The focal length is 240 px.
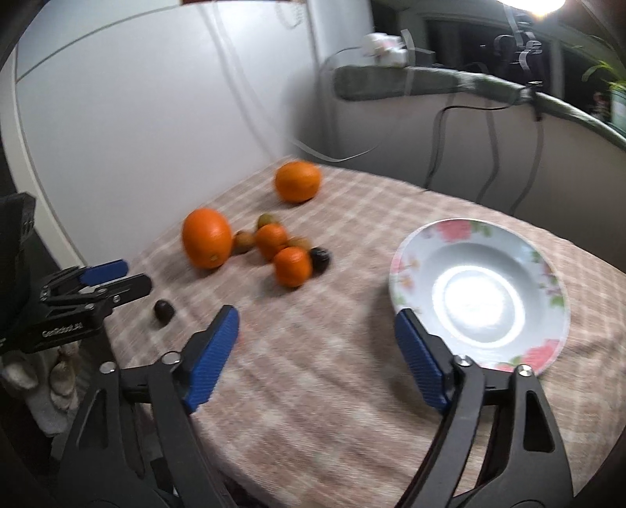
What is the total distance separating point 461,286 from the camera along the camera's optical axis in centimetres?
19.4

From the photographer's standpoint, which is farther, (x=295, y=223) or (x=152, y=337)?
(x=295, y=223)

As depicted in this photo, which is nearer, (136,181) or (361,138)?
(136,181)

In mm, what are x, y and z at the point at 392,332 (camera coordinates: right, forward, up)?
(63, 179, -69)

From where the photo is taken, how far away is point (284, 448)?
117 millimetres

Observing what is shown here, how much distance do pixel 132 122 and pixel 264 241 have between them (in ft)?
0.974

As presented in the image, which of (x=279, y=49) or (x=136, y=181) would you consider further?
(x=279, y=49)

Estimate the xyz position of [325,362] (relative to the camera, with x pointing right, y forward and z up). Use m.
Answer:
(0.008, 0.168, -0.087)

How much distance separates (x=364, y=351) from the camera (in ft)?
0.558

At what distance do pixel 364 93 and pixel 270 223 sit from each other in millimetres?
381

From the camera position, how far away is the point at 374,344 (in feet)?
0.567

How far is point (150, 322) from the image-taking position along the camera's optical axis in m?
0.211

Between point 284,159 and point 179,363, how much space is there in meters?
0.488

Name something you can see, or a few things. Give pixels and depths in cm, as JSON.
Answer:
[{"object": "plate", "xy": [407, 250], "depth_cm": 20.6}]

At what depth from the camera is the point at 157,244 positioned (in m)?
0.328

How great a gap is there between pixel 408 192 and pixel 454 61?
1021mm

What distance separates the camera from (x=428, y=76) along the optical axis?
1.091 feet

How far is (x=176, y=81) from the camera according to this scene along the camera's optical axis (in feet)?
0.911
